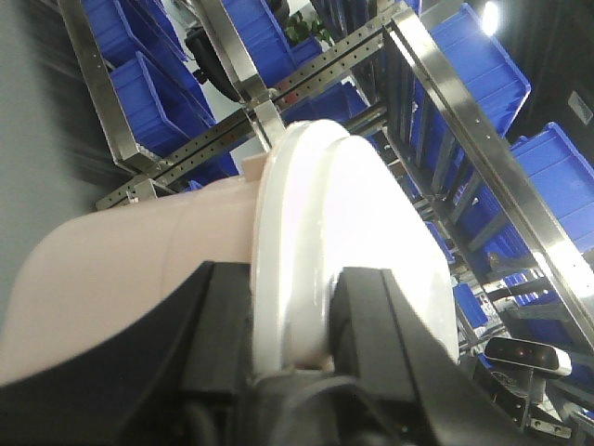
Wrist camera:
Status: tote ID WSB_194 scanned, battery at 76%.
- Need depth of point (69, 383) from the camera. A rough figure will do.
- 6cm.
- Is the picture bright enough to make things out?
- Yes, it is well lit.
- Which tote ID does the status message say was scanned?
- WSB_194
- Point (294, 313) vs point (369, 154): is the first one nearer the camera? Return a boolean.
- True
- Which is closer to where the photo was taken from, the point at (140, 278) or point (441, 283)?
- The point at (140, 278).
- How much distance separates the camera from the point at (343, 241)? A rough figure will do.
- 13cm.
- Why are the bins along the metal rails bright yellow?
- They aren't yellow; they are blue.
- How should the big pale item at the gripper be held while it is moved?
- Gently but securely, without squeezing hard
